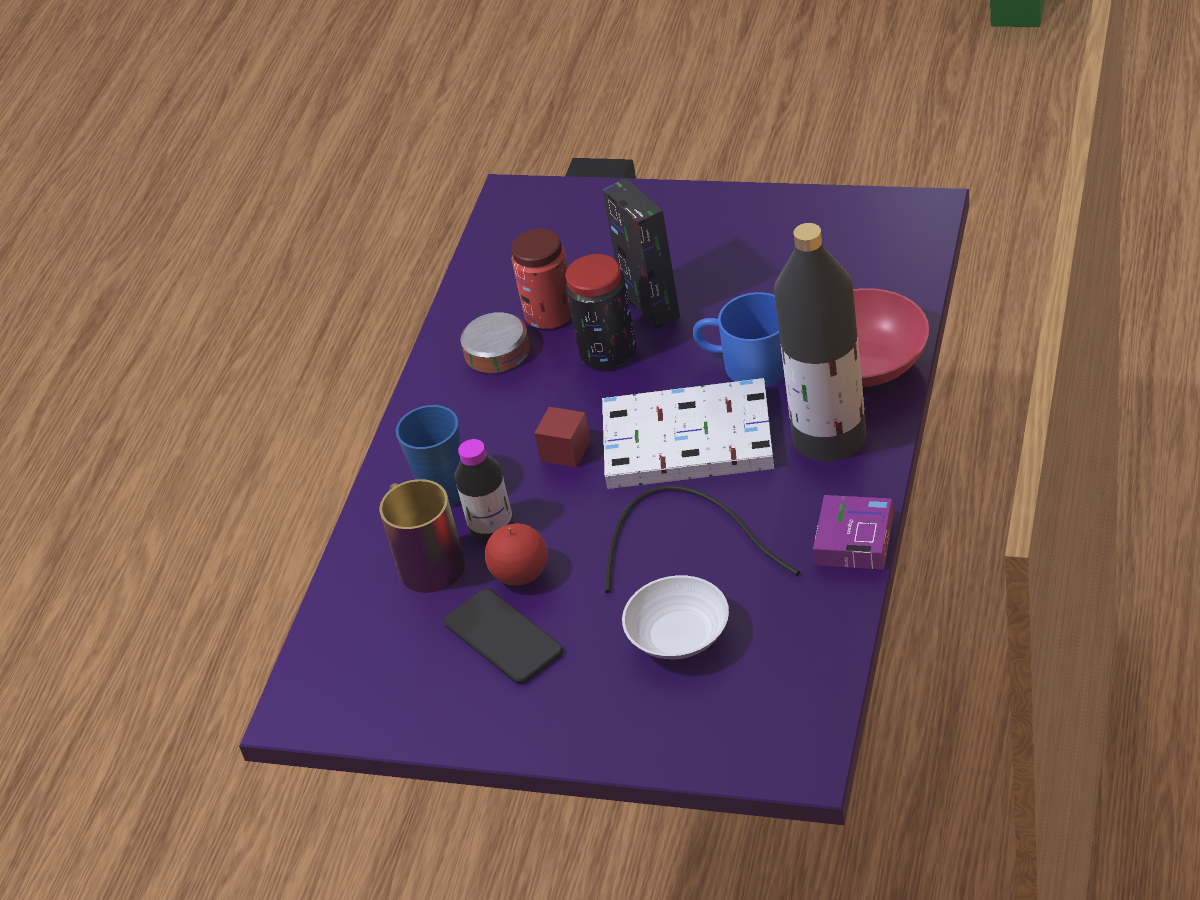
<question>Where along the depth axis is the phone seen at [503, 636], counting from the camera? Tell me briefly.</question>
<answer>The camera is 8.4ft from the phone seen at [503, 636].</answer>
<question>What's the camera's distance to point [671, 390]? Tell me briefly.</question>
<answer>Estimated at 9.1ft.</answer>
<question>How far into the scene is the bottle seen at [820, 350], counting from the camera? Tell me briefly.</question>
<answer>8.4ft.</answer>
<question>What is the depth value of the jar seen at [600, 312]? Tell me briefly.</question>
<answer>Estimated at 9.1ft.</answer>
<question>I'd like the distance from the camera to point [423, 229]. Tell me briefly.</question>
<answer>Somewhere near 14.9ft.</answer>
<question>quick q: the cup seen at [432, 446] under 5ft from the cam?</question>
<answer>No.</answer>
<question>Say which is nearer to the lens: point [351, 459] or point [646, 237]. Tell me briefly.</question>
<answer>That's point [646, 237].</answer>
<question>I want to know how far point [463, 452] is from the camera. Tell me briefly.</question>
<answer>Somewhere near 8.5ft.</answer>
